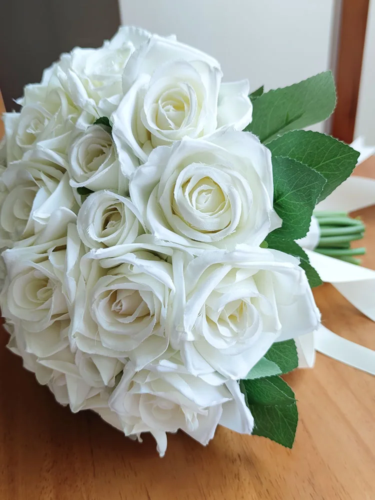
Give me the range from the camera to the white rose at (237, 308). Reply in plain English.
The camera is 35.9 cm from the white rose at (237, 308).
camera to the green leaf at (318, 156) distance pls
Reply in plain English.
I'd estimate 39.3 cm.
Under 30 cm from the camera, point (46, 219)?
No
